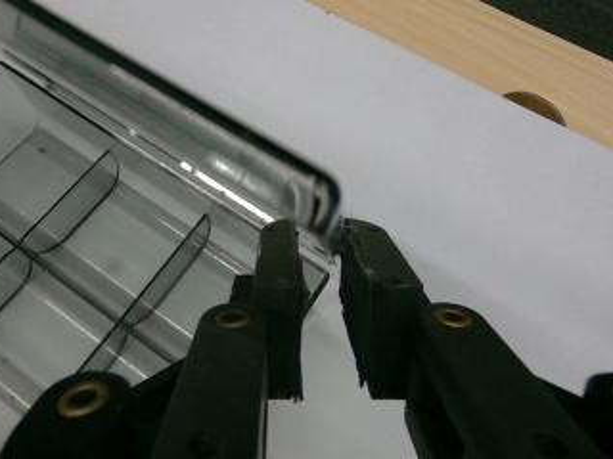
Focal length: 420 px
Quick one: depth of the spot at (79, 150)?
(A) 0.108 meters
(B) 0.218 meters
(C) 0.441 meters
(B) 0.218 meters
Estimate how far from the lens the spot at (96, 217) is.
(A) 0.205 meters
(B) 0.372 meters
(A) 0.205 meters
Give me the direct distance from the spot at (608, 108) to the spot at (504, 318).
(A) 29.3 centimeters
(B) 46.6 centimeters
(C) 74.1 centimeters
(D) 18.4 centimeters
(D) 18.4 centimeters
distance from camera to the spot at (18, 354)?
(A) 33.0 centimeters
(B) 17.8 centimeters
(B) 17.8 centimeters
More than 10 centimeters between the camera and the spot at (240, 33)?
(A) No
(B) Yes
(B) Yes
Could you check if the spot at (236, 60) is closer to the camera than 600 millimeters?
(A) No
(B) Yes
(B) Yes
